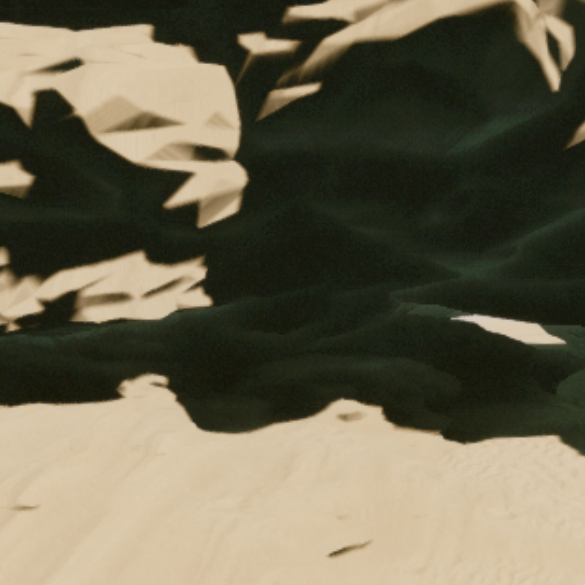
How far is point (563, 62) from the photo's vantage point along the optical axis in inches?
435

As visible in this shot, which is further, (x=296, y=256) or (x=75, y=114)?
(x=296, y=256)

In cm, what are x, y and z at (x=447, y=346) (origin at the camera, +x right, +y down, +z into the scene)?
(500, 163, 1941)

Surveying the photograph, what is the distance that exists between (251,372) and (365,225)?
509cm

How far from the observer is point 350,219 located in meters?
15.7

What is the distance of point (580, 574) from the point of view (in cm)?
982

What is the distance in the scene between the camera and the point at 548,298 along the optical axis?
18292 millimetres

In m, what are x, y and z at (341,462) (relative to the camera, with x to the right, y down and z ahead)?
(0.98, 3.26, 12.26)

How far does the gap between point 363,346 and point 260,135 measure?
839 cm

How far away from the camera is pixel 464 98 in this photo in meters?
11.0

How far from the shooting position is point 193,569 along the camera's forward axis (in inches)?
392

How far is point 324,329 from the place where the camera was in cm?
1824

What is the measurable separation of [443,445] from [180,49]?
36.3 ft

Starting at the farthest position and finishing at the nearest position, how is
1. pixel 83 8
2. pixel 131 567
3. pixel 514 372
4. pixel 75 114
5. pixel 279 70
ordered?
1. pixel 514 372
2. pixel 83 8
3. pixel 279 70
4. pixel 75 114
5. pixel 131 567

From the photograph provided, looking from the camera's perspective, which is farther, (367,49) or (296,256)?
(296,256)

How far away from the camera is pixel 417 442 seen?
1475cm

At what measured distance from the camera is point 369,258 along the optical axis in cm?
1622

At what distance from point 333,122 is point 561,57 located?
468cm

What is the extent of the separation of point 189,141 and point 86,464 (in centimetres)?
666

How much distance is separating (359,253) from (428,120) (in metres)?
4.95

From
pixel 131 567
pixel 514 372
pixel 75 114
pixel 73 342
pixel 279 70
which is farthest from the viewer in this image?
pixel 514 372

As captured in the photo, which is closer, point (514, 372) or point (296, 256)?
point (296, 256)

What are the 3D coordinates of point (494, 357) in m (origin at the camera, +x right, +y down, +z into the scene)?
(6.34, 1.94, 18.94)
